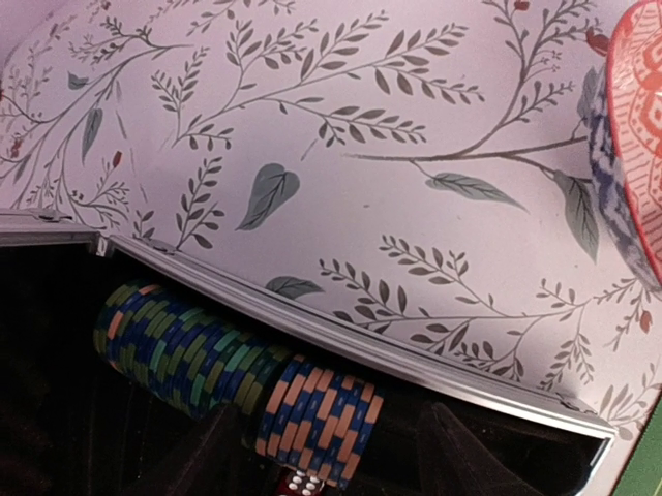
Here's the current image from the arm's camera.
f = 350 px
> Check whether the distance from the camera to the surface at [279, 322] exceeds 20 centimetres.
No.
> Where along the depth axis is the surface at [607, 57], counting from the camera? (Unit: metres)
Somewhere near 0.068 metres.
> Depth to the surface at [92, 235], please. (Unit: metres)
That's 0.111 metres.
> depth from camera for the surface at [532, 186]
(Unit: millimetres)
Roughly 122 millimetres.
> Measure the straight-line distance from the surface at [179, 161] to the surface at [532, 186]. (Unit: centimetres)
That's roughly 15.2 centimetres.
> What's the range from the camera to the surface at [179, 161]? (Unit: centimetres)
It's roughly 14.9 centimetres from the lens.
